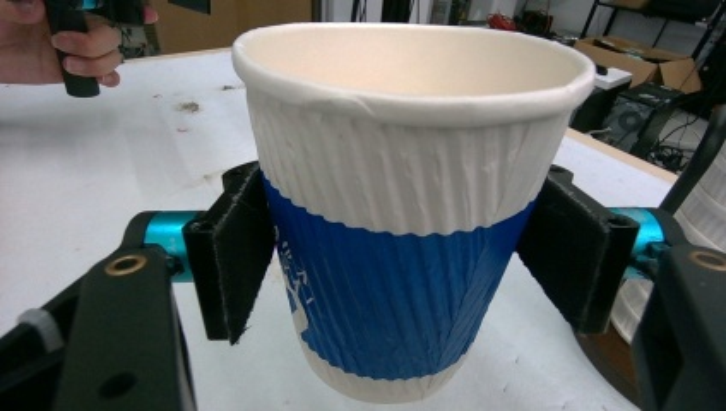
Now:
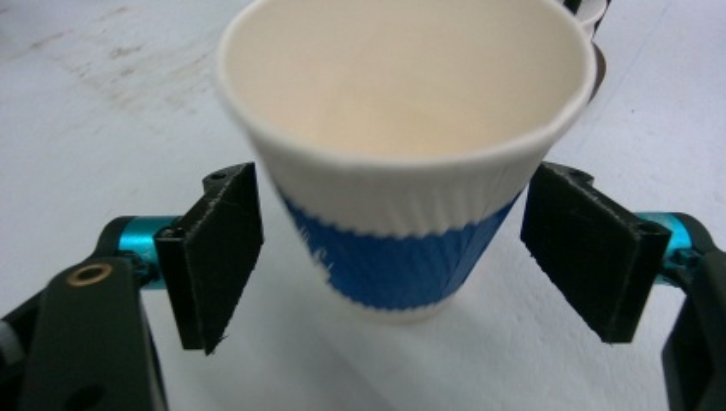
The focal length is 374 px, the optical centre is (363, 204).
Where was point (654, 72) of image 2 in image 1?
out of view
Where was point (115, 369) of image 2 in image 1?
on the gripper
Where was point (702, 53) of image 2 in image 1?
out of view
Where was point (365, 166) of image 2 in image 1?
moved
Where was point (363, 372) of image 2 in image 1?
out of view
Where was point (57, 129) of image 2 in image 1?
hidden
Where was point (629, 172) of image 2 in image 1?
out of view
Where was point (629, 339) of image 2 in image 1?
on the gripper
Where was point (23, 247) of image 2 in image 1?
out of view
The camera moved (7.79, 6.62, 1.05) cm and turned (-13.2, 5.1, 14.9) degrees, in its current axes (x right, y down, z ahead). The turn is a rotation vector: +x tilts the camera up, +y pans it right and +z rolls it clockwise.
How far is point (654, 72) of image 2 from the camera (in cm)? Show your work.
In image 1: out of view, so can't triangulate
Depth by eye ≈ 21.8 cm
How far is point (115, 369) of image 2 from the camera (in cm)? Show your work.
In image 1: it moves with the camera, so can't triangulate
Depth by eye ≈ 4.7 cm
